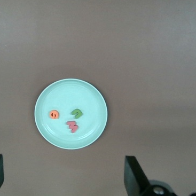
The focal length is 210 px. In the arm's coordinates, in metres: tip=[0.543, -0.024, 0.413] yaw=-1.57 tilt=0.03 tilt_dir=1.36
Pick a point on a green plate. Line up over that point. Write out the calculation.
Green plate: at (61, 96)
Where the gripper would land: (77, 90)
Gap right in the picture ≈ -0.045 m
Gap up in the picture ≈ -0.016 m
Picture right, in the arm's axes = (cos(yaw), sin(yaw)) = (cos(-1.57), sin(-1.57)) = (0.001, -1.000)
Picture up, in the arm's axes = (-sin(yaw), cos(yaw)) = (1.000, 0.001)
Move = gap right × picture right + gap up × picture up = -0.045 × (0.001, -1.000) + (-0.016) × (1.000, 0.001) = (-0.016, 0.045) m
Goal = tip + move = (0.543, -0.024) + (-0.016, 0.045) = (0.527, 0.021) m
Distance to move = √((-0.016)² + 0.045²) = 0.048 m
Already lined up (within 0.02 m)? 0.048 ≥ 0.02, so no
